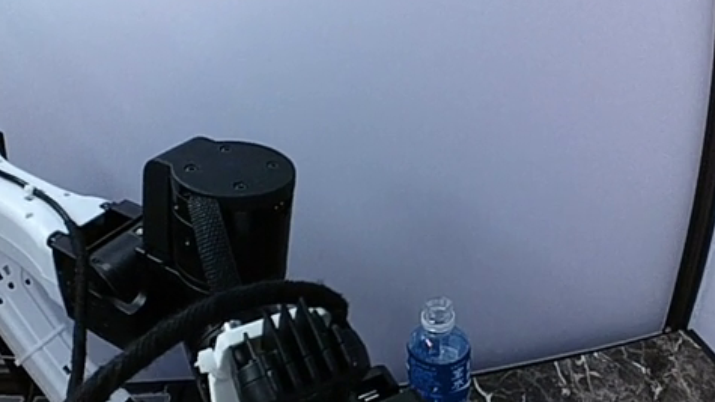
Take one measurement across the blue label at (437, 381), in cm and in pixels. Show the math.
Actual size ~ 5.9 cm
Edge pixels: (410, 382), (470, 380)
Size in the image = sqrt((470 - 410)**2 + (382 - 380)**2) = 60 px
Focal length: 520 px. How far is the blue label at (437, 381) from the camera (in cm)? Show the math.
Depth = focal length * actual size / size in the image = 520 * 5.9 / 60 = 51.1 cm
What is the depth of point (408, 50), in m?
0.52
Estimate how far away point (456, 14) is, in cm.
51.3
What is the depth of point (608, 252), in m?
0.67
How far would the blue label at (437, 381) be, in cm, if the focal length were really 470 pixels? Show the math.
Depth = focal length * actual size / size in the image = 470 * 5.9 / 60 = 46.2 cm
